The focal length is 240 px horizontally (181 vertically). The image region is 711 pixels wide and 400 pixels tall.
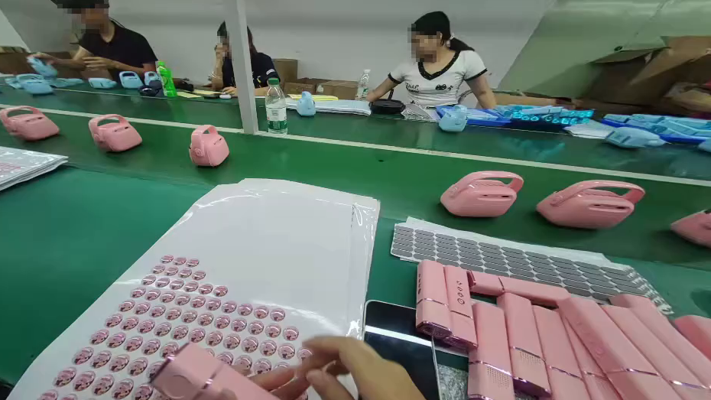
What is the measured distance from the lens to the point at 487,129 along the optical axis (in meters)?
1.219

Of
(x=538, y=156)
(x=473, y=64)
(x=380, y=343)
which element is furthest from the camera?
(x=473, y=64)

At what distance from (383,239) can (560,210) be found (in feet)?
1.157

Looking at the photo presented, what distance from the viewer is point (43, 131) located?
1.765ft

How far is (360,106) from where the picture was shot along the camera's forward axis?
114.2 centimetres

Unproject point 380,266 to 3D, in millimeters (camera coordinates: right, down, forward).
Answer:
(34, 134, 388)

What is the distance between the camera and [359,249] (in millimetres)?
386

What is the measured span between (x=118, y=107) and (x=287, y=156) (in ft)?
4.880

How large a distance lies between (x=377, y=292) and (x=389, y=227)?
0.147 m

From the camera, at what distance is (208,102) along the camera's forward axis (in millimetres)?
1117

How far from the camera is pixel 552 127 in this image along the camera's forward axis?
126.0 cm

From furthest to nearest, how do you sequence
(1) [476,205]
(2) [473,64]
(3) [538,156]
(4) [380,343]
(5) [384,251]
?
(2) [473,64] > (3) [538,156] > (1) [476,205] > (5) [384,251] > (4) [380,343]

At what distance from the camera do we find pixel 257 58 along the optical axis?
1228mm

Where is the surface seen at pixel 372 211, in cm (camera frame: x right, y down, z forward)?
(2.9, 3.0, 48.0)

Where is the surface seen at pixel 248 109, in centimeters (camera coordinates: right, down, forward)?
(-34.0, -38.6, 68.9)

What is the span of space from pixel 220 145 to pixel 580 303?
711 millimetres

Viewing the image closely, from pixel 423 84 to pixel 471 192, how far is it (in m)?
1.258

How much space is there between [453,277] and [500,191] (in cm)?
24.3

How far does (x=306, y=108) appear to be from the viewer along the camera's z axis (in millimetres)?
947

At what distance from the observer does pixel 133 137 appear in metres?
0.566

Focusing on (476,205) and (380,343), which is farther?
(476,205)

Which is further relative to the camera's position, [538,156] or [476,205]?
[538,156]
